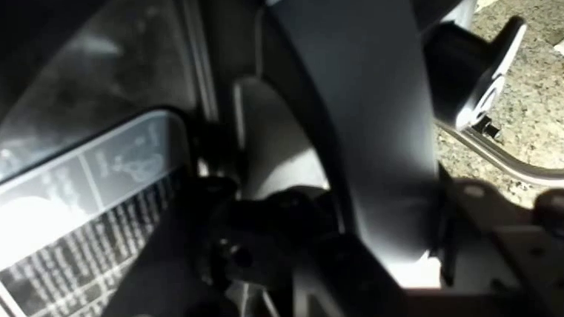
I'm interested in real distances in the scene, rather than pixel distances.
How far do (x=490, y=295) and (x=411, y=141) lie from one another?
0.04 m

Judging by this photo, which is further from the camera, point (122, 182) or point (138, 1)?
point (122, 182)

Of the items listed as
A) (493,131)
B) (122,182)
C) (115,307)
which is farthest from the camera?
(493,131)

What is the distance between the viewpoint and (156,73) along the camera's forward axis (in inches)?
5.07

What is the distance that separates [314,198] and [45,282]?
73mm

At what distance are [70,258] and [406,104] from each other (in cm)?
9.3

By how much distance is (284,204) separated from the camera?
122 millimetres

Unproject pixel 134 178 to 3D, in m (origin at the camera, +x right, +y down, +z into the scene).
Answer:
(-0.038, 0.005, 0.142)

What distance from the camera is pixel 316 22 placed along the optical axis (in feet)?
0.36

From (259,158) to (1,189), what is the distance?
2.34 inches

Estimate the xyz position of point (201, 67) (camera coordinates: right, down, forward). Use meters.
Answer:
(-0.020, -0.022, 0.132)

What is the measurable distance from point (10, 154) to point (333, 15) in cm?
7.6

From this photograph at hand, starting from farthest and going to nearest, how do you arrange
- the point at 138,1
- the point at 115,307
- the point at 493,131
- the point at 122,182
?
the point at 493,131, the point at 122,182, the point at 138,1, the point at 115,307

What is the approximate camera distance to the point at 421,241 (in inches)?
4.01

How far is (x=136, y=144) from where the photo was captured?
137mm

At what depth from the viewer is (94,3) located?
0.365 feet

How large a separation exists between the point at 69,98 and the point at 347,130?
0.06 metres

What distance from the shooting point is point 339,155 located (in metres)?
0.12

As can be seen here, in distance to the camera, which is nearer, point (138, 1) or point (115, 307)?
point (115, 307)

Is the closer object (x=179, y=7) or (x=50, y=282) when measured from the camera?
(x=179, y=7)

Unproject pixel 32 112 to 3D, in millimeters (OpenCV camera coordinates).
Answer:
(-54, -10, 119)

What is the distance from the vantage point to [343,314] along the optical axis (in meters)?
0.09

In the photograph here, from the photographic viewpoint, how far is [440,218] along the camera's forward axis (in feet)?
0.45
